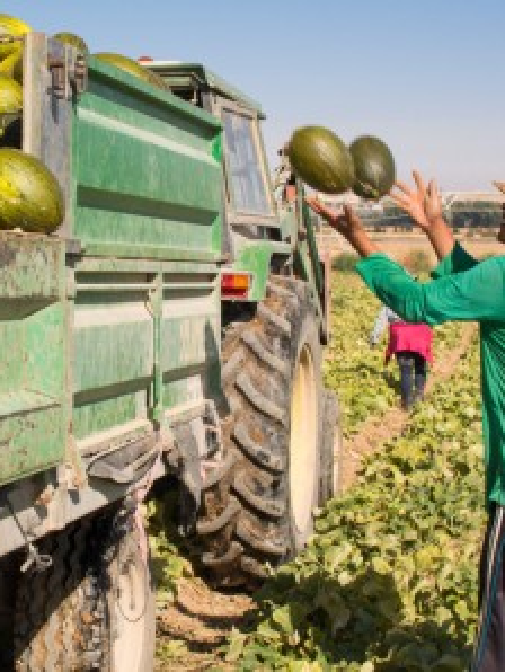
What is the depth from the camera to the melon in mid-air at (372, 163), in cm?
657.8
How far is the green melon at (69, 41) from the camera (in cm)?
548.8
